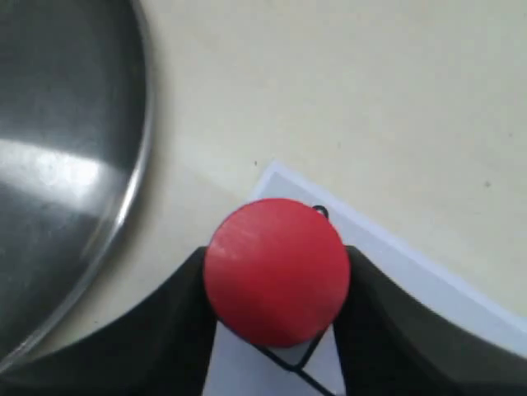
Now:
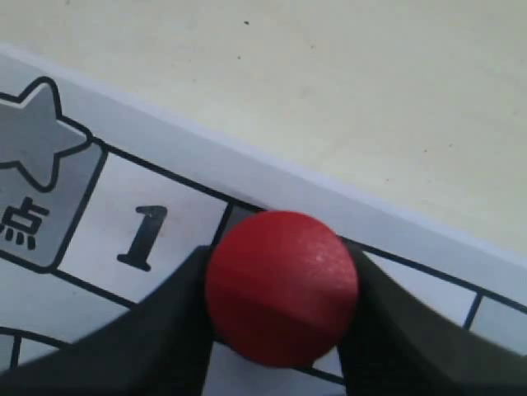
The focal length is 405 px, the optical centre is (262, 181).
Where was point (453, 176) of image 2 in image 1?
out of view
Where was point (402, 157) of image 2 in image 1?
out of view
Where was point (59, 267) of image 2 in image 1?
[305, 370]
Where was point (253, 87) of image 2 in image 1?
[490, 243]
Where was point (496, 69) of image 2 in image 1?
out of view
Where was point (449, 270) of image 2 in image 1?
out of view
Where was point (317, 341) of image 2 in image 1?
moved
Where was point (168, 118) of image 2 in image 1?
[413, 256]
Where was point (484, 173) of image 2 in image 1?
out of view
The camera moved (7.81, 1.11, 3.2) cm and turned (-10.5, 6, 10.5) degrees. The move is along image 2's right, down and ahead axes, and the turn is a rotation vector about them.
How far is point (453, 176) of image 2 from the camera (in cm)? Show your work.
Match in image 1: out of view, so can't triangulate
Depth ≈ 14.4 cm
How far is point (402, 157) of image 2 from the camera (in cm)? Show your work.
Match in image 1: out of view, so can't triangulate
Depth ≈ 14.4 cm
